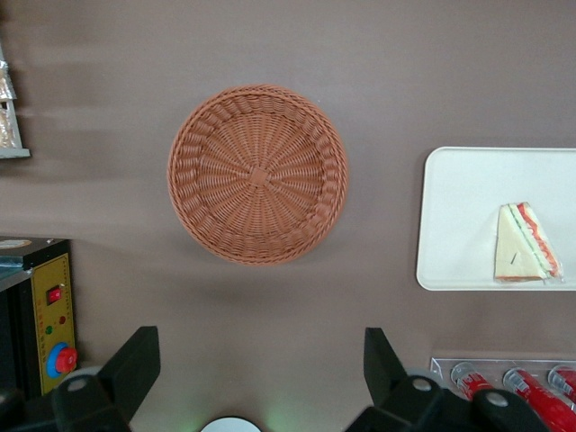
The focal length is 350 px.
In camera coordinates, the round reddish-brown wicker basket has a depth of 60.6 cm.
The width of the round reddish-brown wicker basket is 29.1 cm.
